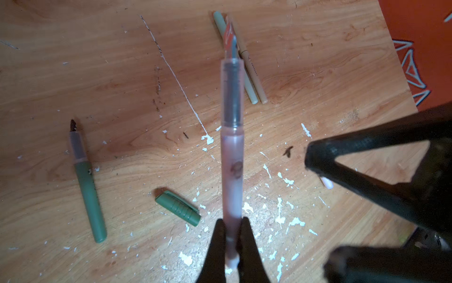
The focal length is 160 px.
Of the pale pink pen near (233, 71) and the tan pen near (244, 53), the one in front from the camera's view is the pale pink pen.
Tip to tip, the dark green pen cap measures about 2.2 in.
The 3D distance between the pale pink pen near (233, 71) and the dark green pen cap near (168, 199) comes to 6.6 in.
